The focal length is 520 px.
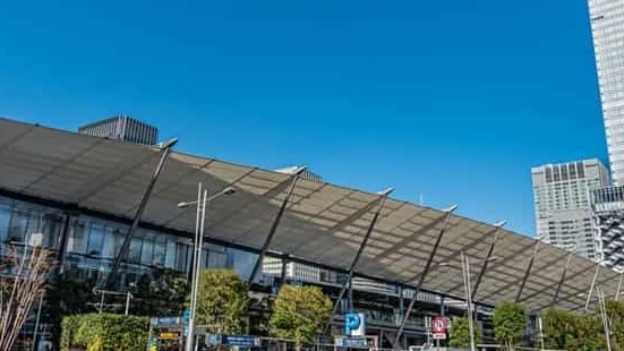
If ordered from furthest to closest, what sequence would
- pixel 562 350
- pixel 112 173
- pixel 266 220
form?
pixel 562 350 → pixel 266 220 → pixel 112 173

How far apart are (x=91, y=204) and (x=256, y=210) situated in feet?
47.4

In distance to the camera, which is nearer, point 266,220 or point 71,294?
point 71,294

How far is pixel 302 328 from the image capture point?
1561 inches

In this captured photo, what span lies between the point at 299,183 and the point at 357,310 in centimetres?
3510

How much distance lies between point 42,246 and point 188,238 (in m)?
15.2

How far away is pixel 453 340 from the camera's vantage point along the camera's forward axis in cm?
5933

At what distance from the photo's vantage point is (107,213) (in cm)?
4796

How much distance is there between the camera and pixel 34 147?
112 ft

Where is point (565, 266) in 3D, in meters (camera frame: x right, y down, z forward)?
(31.85, 11.50, 66.05)

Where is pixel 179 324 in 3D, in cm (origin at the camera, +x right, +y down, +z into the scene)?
(-750, 844, 2934)

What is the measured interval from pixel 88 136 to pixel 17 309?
1301cm

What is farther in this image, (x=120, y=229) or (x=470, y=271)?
(x=470, y=271)

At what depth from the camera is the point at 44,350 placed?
40.1 m

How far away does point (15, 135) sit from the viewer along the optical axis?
32280 mm

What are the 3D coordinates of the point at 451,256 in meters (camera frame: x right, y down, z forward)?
(16.04, 9.38, 60.46)

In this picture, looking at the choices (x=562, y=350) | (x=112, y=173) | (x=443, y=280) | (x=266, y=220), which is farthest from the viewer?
(x=443, y=280)

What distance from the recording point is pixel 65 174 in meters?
39.1

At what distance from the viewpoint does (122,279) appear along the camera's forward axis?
48.8m

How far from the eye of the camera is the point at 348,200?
4556 cm

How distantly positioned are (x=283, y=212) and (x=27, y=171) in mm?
20730

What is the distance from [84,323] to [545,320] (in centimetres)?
5133

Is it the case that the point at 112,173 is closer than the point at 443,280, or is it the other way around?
the point at 112,173
